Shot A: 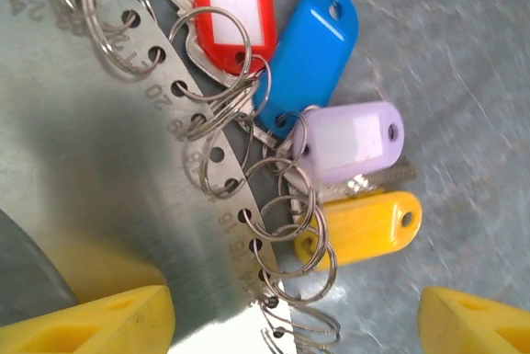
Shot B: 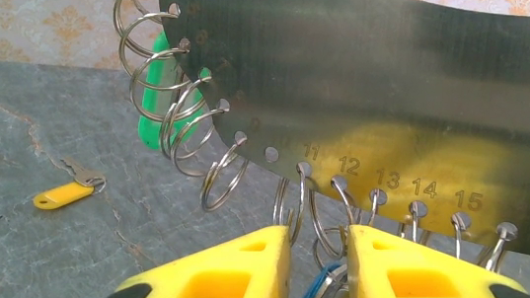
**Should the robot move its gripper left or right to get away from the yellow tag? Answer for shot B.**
right

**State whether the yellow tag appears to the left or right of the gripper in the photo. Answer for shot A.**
right

